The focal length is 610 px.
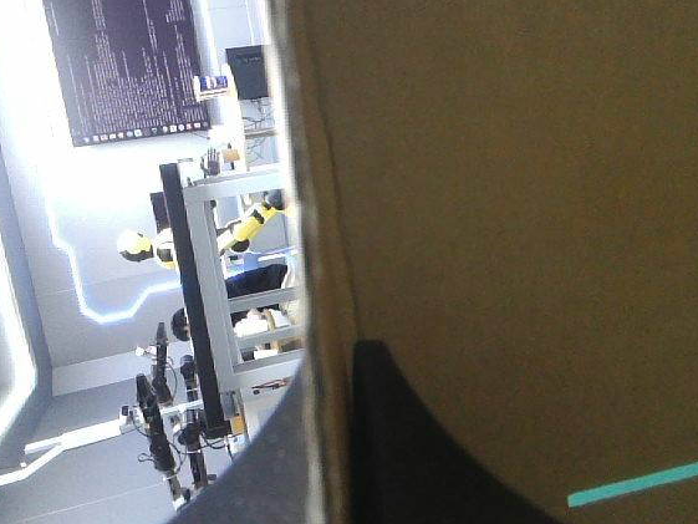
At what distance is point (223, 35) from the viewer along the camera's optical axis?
398.6 cm

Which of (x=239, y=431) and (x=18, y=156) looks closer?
(x=239, y=431)

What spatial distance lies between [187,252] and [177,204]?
138 millimetres

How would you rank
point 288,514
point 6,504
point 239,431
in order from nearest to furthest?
point 288,514 < point 239,431 < point 6,504

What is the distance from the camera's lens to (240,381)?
183.7 centimetres

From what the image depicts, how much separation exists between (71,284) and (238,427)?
260.0 centimetres

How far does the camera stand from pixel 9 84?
12.190 ft

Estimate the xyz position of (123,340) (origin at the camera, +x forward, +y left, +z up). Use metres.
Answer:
(4.074, 1.477, -0.512)

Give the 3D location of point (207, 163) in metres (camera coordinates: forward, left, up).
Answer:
(3.397, 0.791, 0.550)

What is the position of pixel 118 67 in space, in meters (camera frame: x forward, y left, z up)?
(3.880, 1.473, 1.246)

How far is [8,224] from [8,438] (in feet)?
4.09

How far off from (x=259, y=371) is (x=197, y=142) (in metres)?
2.56

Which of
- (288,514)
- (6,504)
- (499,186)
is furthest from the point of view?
(6,504)

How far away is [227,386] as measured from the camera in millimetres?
1822

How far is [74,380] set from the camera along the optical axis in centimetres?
393.4

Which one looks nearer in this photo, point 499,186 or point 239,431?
point 499,186

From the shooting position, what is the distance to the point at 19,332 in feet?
12.37

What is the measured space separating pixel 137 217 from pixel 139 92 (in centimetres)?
80.8

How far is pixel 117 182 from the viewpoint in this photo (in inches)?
155.30

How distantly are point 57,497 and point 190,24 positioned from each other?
2859 mm

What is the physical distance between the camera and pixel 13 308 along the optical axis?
372.6cm

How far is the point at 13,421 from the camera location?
356.8 cm
